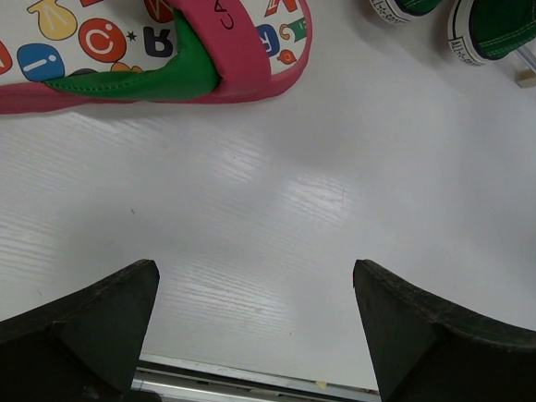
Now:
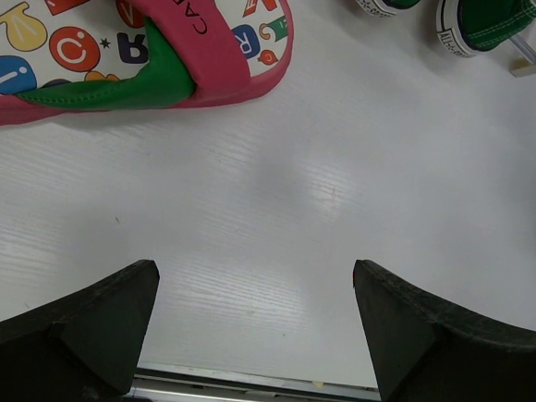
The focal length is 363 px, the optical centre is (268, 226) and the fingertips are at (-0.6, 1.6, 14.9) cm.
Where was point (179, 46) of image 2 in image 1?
[207, 40]
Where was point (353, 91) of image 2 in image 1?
[366, 95]
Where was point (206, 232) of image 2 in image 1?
[218, 227]
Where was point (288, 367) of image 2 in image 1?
[293, 366]
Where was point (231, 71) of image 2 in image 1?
[254, 68]
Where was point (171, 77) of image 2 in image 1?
[197, 70]
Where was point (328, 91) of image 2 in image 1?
[342, 94]
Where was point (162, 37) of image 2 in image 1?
[191, 30]
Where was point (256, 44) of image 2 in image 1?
[276, 44]
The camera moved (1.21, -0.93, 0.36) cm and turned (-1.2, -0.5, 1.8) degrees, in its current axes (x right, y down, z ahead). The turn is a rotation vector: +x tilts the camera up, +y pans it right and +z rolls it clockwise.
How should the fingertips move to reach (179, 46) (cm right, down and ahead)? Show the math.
In image 1: (207, 40)
Lens distortion: small
Without the rotation = (207, 40) rotated by (1.2, 0.5, -1.8) degrees = (204, 33)
Disparity in x = 204 − 179 = 25 px
Pixels from centre = 204 − 268 = -64 px
Depth = (focal length × move right − pixels from centre × move ahead) ÷ disparity = (363 × 1.21 − (-64) × 0.36) ÷ 25 = (439.23 − (-23.04)) ÷ 25 = 462.27 ÷ 25 = 18.5 cm
Right of the camera = (x − centre x) × depth ÷ focal length = (179 − 268) × 18.5 ÷ 363 = -4.5 cm
Down from the camera = (y − centre y) × depth ÷ focal length = (46 − 226) × 18.5 ÷ 363 = -9.2 cm
Offset = (right, down, depth) − fingertips = (-4.5, -9.2, 18.5) − (-0.6, 1.6, 14.9) = (-3.9, -10.8, 3.6) cm
Between the fingers? no
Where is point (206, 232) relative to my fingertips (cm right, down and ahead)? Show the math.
In image 1: (218, 227)
Lens distortion: small
Without the rotation = (218, 227) rotated by (1.2, 0.5, -1.8) degrees = (221, 221)
Disparity in x = 221 − 206 = 15 px
Pixels from centre = 221 − 268 = -47 px
Depth = (focal length × move right − pixels from centre × move ahead) ÷ disparity = (363 × 1.21 − (-47) × 0.36) ÷ 15 = (439.23 − (-16.92)) ÷ 15 = 456.15 ÷ 15 = 30.4 cm
Right of the camera = (x − centre x) × depth ÷ focal length = (206 − 268) × 30.4 ÷ 363 = -5.2 cm
Down from the camera = (y − centre y) × depth ÷ focal length = (232 − 226) × 30.4 ÷ 363 = 0.5 cm
Offset = (right, down, depth) − fingertips = (-5.2, 0.5, 30.4) − (-0.6, 1.6, 14.9) = (-4.6, -1.1, 15.5) cm
Between the fingers? no
